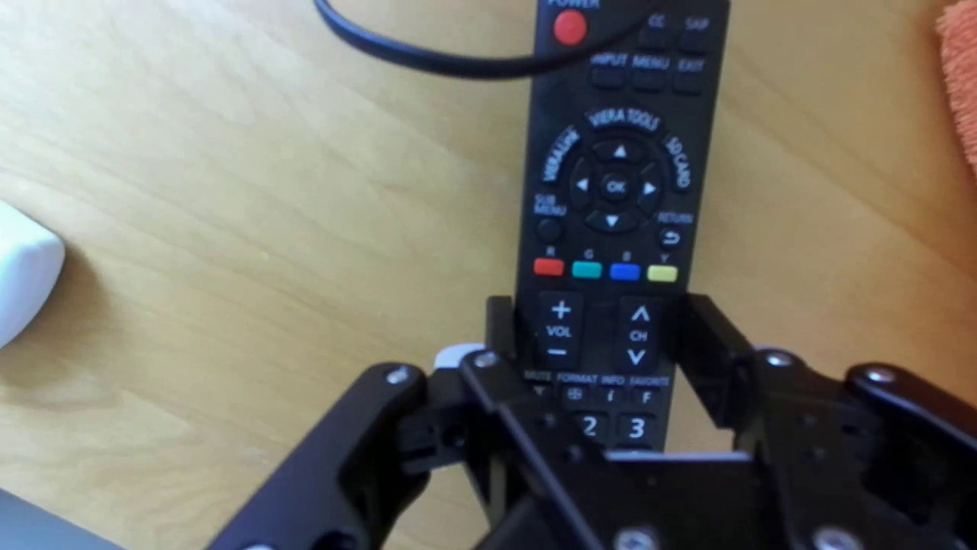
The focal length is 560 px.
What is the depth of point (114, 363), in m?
0.207
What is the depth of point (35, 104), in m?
0.185
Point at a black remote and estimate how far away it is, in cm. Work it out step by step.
Location: (622, 108)
Edge pixels: (523, 207), (695, 232)
Span in pixels = sqrt((695 - 523)^2 + (232 - 207)^2) = 174 px
Actual span ≈ 4.8 cm
Distance = focal length * actual span / span in pixels = 560 * 4.8 / 174 = 15.4 cm
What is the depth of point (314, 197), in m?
0.193
